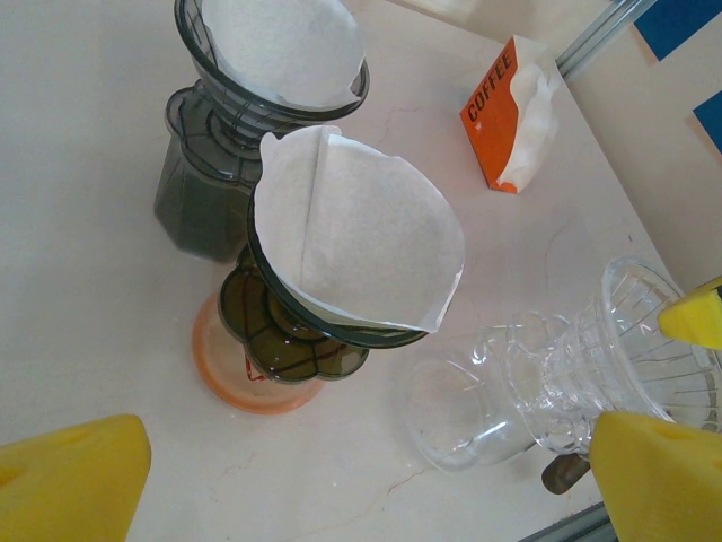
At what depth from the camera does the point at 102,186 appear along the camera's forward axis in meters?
0.33

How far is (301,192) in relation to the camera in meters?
0.22

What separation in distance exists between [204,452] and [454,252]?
0.20 m

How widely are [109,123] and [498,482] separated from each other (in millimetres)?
438

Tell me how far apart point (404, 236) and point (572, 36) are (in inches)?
33.38

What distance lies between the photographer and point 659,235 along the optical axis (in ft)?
2.52

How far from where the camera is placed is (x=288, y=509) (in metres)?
0.29

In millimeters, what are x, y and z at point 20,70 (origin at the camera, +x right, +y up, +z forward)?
(-264, 155, 340)

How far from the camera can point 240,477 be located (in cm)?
28.5

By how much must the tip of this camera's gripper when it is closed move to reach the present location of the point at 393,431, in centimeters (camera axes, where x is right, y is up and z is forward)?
(2.4, -9.3, 25.7)

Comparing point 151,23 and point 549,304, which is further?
point 549,304

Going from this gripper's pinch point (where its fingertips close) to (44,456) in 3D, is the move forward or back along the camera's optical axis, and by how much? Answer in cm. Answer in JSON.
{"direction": "back", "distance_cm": 2.1}

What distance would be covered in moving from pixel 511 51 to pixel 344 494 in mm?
502

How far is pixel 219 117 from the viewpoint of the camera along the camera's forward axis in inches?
9.87

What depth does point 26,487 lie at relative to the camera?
0.209ft

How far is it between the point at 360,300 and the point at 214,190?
0.12 metres

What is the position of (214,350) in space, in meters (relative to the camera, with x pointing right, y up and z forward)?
(-0.103, -0.056, 0.311)

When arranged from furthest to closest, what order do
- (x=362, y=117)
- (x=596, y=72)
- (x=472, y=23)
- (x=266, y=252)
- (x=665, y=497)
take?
(x=596, y=72), (x=472, y=23), (x=362, y=117), (x=266, y=252), (x=665, y=497)

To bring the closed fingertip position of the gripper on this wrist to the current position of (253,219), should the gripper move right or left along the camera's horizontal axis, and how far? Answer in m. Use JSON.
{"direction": "left", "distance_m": 0.043}

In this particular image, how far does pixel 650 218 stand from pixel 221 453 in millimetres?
807

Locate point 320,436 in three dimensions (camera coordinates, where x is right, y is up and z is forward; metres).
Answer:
(-0.029, -0.121, 0.322)

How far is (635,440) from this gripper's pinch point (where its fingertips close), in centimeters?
5.0

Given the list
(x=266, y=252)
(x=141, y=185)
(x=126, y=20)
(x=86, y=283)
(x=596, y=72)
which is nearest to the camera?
(x=266, y=252)

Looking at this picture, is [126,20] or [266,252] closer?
[266,252]

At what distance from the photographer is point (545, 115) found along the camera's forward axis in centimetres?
52.8

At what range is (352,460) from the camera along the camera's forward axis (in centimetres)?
32.5

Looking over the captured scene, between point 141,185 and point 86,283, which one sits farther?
point 141,185
